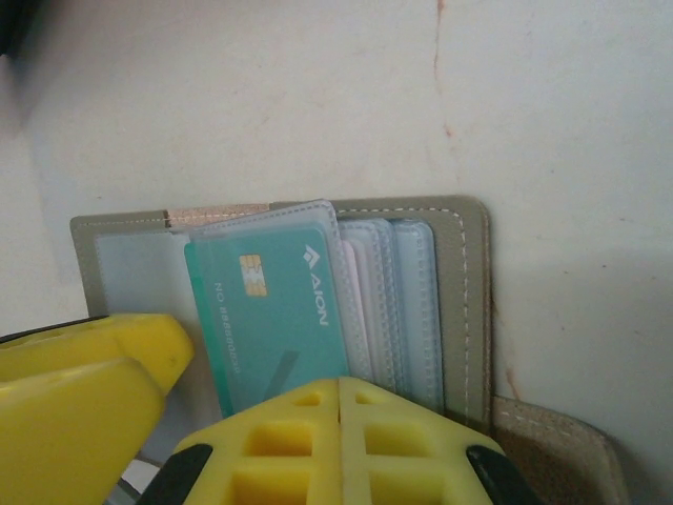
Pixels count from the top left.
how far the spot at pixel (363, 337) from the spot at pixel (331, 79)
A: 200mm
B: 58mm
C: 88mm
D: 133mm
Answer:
B
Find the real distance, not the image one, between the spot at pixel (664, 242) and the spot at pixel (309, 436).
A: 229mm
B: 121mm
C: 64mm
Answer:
C
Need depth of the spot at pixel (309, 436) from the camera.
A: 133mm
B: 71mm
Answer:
B
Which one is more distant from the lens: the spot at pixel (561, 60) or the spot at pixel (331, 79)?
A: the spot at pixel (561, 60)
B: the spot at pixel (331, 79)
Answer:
B
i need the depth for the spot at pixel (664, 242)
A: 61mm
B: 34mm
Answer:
A
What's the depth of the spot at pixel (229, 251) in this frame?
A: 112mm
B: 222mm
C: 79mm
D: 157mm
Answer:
A
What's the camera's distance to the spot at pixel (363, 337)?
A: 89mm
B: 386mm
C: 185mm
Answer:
A
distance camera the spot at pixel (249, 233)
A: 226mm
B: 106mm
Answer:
B
